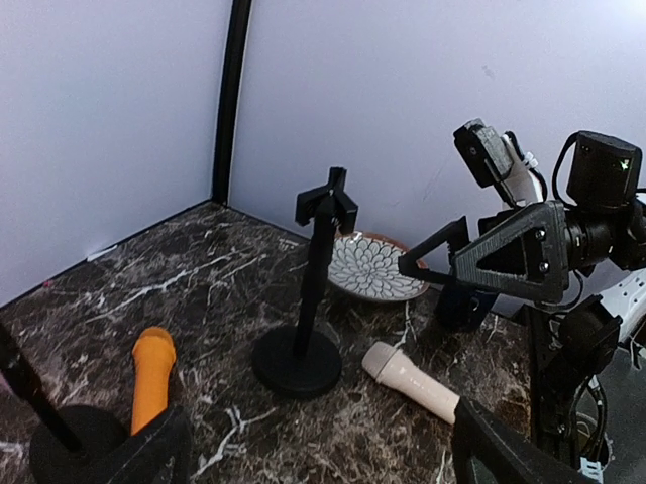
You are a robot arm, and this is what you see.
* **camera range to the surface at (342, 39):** 57.0 centimeters.
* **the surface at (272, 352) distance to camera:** 40.0 centimeters.
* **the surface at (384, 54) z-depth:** 55.0 centimeters.
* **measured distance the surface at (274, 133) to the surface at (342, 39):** 24.8 centimeters.
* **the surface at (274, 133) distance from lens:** 71.4 centimeters.
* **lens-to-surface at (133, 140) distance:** 53.7 centimeters.
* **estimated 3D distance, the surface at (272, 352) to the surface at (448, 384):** 23.5 centimeters.
